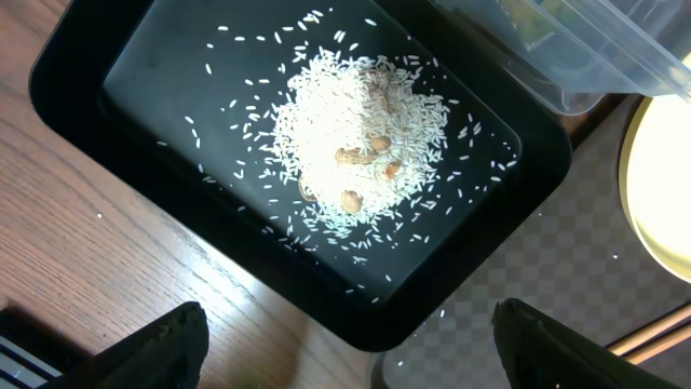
How deep is the black tray @ (151, 86) relative to the fingertips, in the gripper's pointing direction? Roughly is fine.
Answer: 17 centimeters in the pointing direction.
left or right for the black tray @ (151, 86)
Answer: Left, I think.
